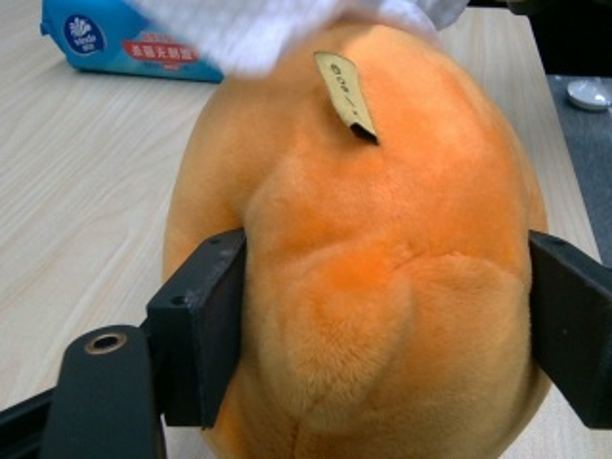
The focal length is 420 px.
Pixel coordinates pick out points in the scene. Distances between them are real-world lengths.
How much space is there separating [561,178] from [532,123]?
5.5 cm

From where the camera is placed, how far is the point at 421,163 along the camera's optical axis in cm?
7.4

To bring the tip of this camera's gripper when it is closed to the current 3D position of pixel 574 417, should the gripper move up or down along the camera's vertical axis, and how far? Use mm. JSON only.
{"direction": "down", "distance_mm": 58}

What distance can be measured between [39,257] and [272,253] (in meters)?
0.183

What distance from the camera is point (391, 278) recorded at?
2.66 inches

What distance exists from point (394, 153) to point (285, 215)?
0.076ft

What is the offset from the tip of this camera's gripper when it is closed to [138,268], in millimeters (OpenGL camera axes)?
(-98, -11, -91)

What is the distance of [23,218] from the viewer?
23.5 cm

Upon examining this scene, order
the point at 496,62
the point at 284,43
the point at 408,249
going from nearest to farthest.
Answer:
the point at 408,249, the point at 284,43, the point at 496,62

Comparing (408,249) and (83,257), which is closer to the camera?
(408,249)

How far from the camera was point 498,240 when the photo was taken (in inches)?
2.91

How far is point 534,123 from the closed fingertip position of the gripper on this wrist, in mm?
208

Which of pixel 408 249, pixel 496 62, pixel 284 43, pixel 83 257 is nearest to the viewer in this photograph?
pixel 408 249

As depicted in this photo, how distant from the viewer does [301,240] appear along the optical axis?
7.6cm

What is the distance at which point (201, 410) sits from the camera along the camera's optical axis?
72 mm

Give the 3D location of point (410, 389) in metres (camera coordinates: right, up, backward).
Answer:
(0.016, -0.025, -0.064)

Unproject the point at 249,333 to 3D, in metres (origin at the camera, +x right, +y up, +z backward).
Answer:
(-0.011, -0.020, -0.083)

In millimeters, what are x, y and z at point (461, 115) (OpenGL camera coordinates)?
(31, 23, -81)

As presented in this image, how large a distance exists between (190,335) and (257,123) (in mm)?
46

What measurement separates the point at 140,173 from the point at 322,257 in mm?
210

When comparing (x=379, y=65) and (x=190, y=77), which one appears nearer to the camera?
(x=379, y=65)

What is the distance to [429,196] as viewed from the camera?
72 mm

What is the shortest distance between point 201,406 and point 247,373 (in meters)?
0.012

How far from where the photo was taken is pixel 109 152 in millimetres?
272

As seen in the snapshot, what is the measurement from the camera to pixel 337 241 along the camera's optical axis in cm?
7.3

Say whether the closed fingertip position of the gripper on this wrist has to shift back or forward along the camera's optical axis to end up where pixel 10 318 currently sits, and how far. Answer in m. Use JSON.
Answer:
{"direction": "forward", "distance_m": 0.079}
